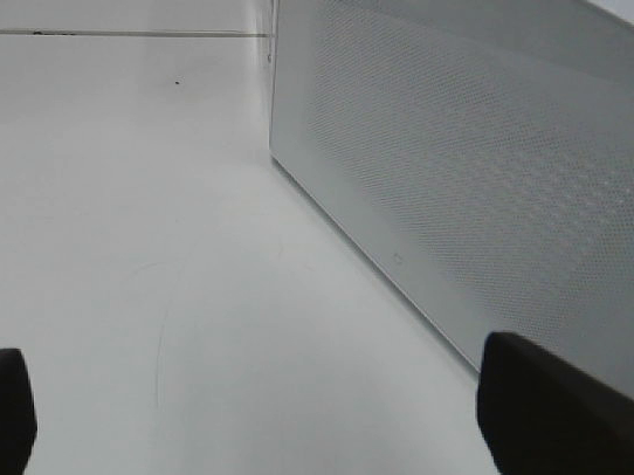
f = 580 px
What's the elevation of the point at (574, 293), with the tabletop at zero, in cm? Approximately 11.7cm
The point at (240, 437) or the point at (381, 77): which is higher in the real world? The point at (381, 77)
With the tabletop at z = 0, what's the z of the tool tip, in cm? Approximately 24.2cm
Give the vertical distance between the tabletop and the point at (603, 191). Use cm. Approximately 17.6cm
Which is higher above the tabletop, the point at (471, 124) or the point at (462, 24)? The point at (462, 24)
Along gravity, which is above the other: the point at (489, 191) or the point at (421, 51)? The point at (421, 51)
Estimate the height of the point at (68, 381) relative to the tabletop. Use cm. Approximately 0.0cm
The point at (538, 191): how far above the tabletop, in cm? Approximately 15.4cm
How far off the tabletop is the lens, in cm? Approximately 35.4cm
